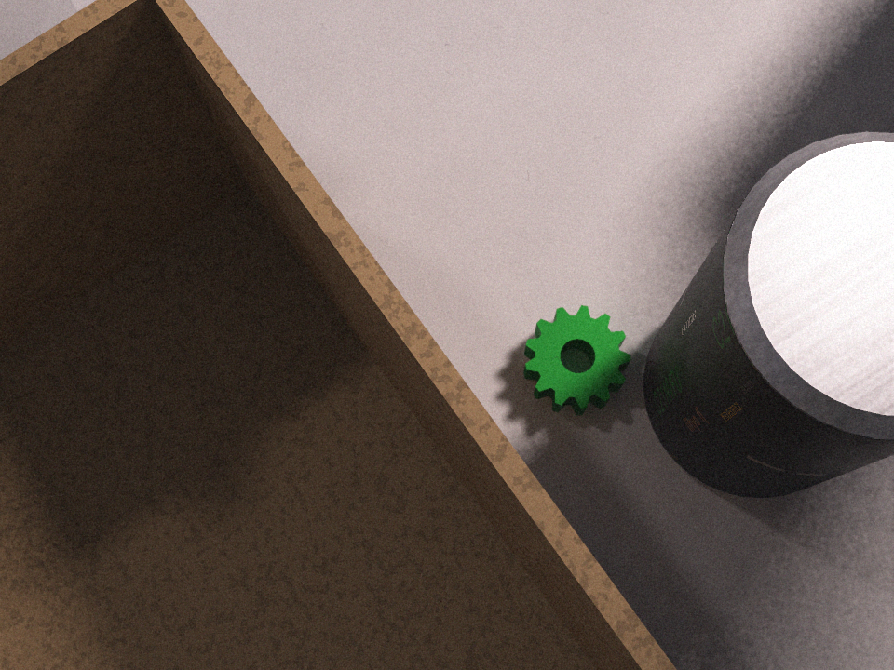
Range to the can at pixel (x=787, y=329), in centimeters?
22.7
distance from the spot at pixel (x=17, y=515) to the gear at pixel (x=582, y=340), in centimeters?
17.7
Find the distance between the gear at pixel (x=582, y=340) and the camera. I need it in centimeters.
34.0
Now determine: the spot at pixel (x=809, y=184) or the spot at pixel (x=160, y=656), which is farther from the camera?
spot at pixel (x=160, y=656)
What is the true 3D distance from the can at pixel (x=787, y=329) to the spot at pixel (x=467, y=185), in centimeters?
15.9
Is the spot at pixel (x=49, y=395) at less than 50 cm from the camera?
Yes.
